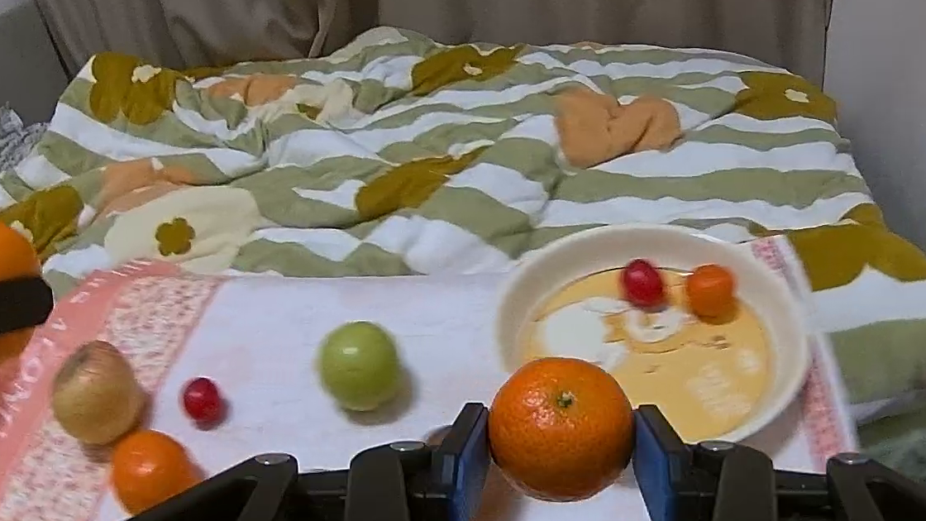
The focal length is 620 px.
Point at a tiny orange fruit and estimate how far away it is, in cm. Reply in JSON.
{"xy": [712, 291], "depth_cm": 40.5}
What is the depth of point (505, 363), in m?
0.368
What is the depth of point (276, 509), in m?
0.077
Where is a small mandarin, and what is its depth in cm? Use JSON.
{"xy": [561, 438], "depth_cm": 12.5}
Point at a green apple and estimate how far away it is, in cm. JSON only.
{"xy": [359, 365], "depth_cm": 35.3}
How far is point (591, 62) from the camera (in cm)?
124.8
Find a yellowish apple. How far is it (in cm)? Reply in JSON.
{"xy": [96, 403], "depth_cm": 31.9}
